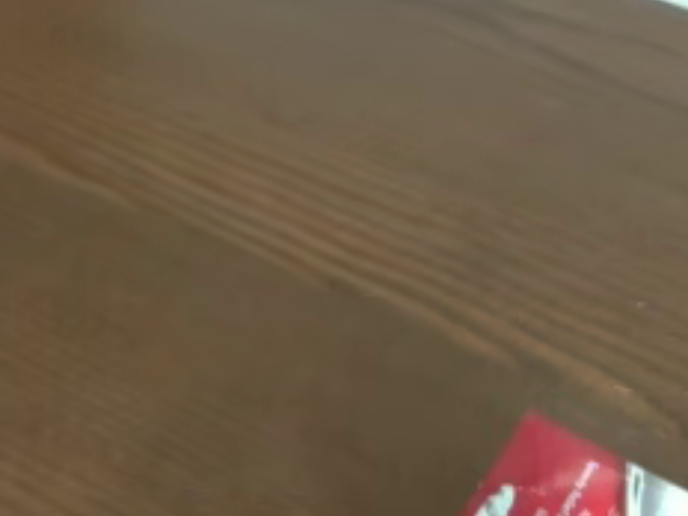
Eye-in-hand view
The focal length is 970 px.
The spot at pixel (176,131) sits 0.436 m from the camera.
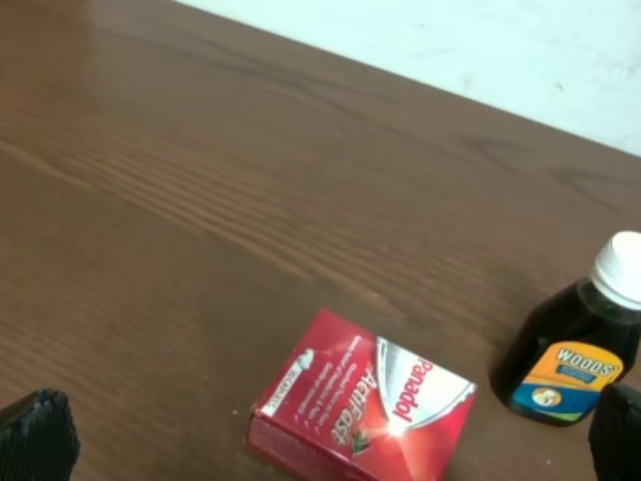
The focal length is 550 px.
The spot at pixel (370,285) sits 0.352 m from the camera.
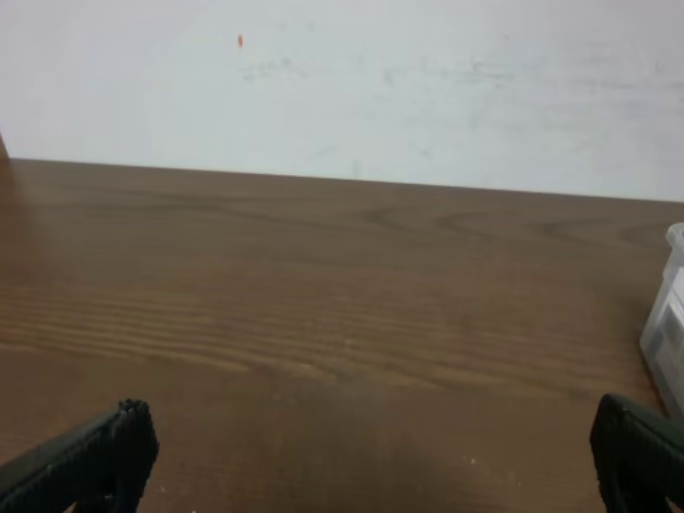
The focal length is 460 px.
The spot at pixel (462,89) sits 0.546 m from the camera.
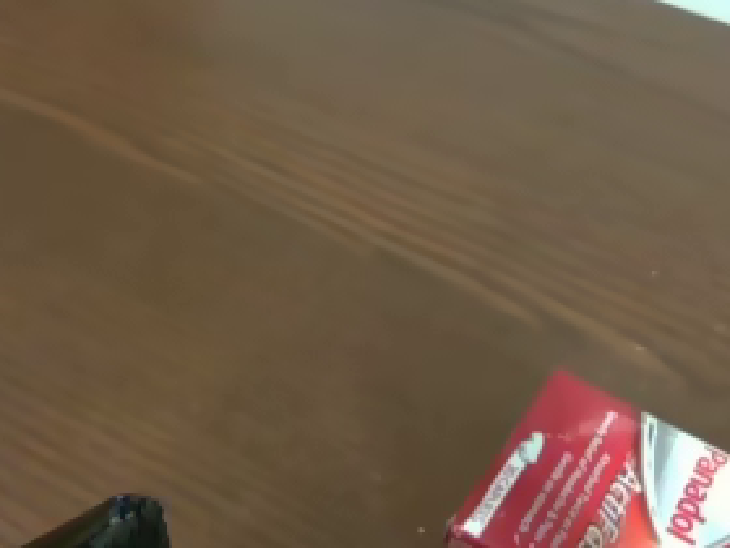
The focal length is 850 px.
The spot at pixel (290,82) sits 0.465 m from the camera.
